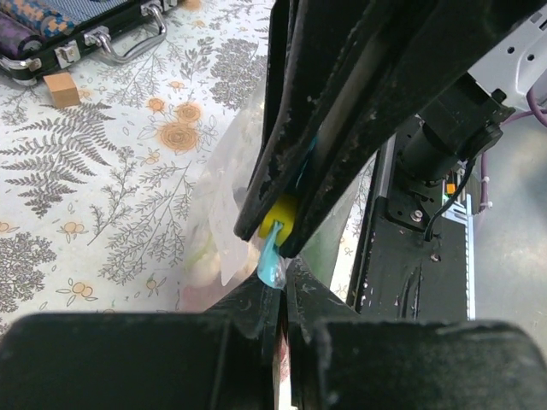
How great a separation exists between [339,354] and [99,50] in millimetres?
544

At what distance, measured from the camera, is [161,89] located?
468mm

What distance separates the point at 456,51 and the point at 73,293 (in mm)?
336

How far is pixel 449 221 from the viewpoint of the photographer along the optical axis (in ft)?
1.477

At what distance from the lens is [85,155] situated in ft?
1.283

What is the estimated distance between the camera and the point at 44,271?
1.046 feet

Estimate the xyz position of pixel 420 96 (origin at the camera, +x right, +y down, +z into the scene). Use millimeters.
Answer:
(30, -22, 74)

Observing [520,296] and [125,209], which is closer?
[125,209]

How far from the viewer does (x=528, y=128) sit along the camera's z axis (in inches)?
23.89

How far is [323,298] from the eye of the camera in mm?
90

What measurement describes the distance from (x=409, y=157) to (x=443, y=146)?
4.7 cm

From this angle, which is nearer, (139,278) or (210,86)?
(139,278)

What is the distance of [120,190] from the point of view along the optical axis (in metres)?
0.377

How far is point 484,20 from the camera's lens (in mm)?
65

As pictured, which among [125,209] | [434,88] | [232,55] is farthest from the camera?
[232,55]

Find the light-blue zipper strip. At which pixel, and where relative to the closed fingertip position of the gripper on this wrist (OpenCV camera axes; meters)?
(272, 267), offset (-0.005, -0.003, -0.045)

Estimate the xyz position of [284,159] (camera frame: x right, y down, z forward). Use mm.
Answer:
(3, -11, 87)

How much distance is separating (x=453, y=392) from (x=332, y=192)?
0.211 feet
